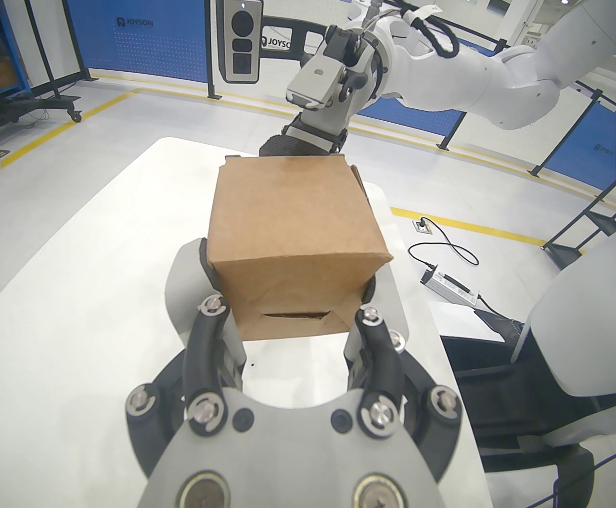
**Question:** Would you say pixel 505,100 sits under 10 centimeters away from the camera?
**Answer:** No

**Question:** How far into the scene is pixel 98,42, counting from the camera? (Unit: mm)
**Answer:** Approx. 2213 millimeters

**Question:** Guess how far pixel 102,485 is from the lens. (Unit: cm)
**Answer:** Approx. 16.8 centimeters

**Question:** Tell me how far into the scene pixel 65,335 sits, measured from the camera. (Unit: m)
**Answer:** Approx. 0.241 meters

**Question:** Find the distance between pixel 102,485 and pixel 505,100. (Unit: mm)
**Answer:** Approx. 622 millimeters

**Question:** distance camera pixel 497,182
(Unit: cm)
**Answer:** Approx. 241.4 centimeters

